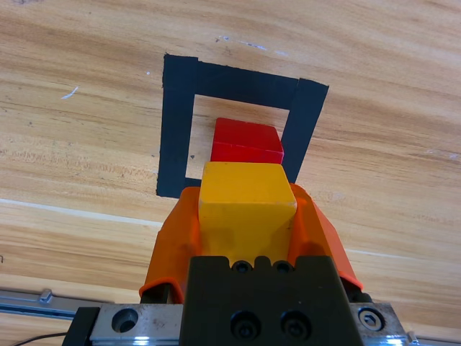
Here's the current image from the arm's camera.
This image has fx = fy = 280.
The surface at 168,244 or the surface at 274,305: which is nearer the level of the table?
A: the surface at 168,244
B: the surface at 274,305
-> A
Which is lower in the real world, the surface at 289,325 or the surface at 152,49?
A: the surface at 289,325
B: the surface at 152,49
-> B
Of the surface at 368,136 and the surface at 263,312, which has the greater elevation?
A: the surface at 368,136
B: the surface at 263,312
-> B
